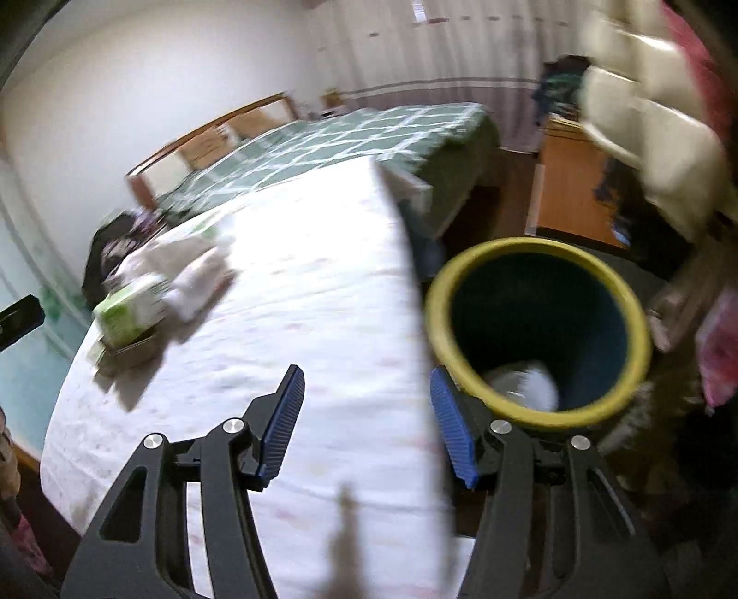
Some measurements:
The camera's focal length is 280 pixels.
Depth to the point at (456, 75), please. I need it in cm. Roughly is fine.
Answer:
200 cm
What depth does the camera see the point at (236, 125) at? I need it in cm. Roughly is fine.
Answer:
209 cm
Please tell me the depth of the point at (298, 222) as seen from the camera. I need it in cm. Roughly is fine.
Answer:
36 cm
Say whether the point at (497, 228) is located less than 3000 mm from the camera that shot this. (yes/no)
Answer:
Yes
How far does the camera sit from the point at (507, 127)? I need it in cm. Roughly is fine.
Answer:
208 cm
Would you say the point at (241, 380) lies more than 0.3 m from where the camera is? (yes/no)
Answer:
No
